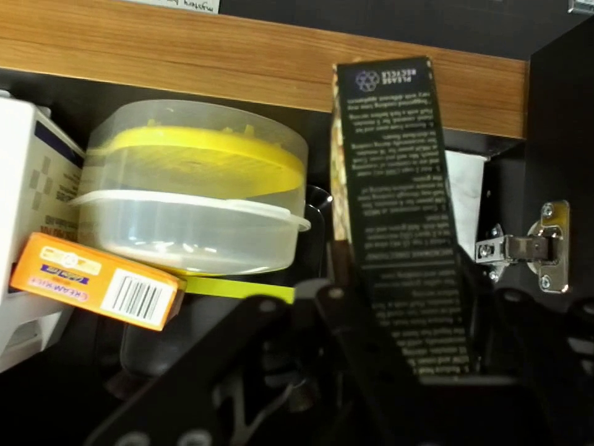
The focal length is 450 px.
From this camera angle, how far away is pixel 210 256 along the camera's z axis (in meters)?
0.31

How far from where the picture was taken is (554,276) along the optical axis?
0.827 ft

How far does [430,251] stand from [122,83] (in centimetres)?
24.0

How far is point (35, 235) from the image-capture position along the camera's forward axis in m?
0.32

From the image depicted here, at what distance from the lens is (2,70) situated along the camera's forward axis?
29.4 cm

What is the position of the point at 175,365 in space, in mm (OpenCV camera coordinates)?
(-26, 30, 97)

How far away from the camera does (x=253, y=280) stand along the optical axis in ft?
1.80

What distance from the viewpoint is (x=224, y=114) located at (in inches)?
12.38

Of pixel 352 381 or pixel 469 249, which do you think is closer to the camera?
pixel 352 381

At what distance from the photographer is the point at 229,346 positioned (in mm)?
103

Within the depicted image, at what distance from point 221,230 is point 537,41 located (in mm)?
568

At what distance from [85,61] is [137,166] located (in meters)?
0.07

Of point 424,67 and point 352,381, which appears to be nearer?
point 352,381

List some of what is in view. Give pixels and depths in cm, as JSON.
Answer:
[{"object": "orange pack", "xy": [99, 282], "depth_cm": 32.1}, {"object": "dark box", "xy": [395, 186], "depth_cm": 14.1}]

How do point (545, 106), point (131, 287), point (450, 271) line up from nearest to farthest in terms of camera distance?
1. point (450, 271)
2. point (545, 106)
3. point (131, 287)

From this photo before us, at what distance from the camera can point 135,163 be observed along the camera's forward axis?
31.7cm

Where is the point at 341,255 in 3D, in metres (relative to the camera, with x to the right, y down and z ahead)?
(0.015, 0.011, 0.153)

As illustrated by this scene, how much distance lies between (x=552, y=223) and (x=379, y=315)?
0.18 m
